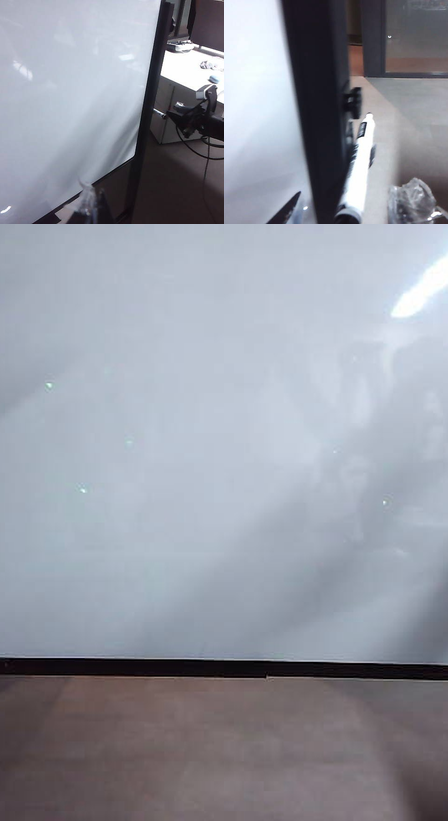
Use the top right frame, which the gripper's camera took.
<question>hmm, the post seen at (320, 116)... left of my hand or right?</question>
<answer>Left.</answer>
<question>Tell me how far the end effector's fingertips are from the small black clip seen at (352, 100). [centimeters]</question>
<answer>About 6.7 cm.</answer>
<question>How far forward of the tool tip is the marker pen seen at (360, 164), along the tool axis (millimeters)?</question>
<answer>About 54 mm.</answer>
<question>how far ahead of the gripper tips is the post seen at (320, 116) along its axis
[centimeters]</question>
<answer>About 6.0 cm.</answer>
